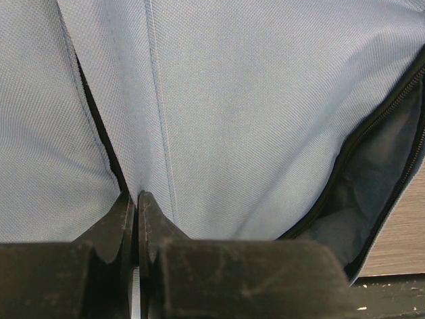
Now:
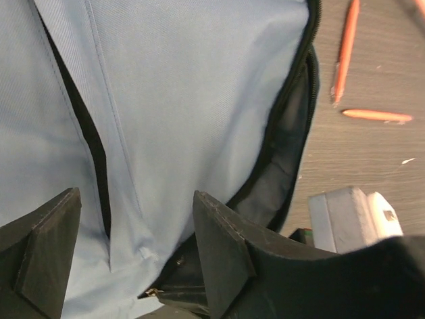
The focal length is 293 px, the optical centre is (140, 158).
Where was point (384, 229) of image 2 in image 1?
out of view
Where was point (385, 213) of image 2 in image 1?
out of view
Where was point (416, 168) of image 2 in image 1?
out of view
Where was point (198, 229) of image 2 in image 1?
on the gripper
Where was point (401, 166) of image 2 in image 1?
out of view
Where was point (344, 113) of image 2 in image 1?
out of view
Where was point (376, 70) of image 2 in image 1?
out of view
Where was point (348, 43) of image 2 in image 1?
out of view
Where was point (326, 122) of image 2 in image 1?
out of view
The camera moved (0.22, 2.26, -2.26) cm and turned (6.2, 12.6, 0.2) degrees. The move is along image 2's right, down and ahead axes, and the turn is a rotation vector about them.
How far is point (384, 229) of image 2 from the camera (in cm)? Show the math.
Same point in image 1: out of view, so can't triangulate
Depth by eye ≈ 13.0 cm
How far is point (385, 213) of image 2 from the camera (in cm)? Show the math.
Same point in image 1: out of view, so can't triangulate
Depth by eye ≈ 13.4 cm
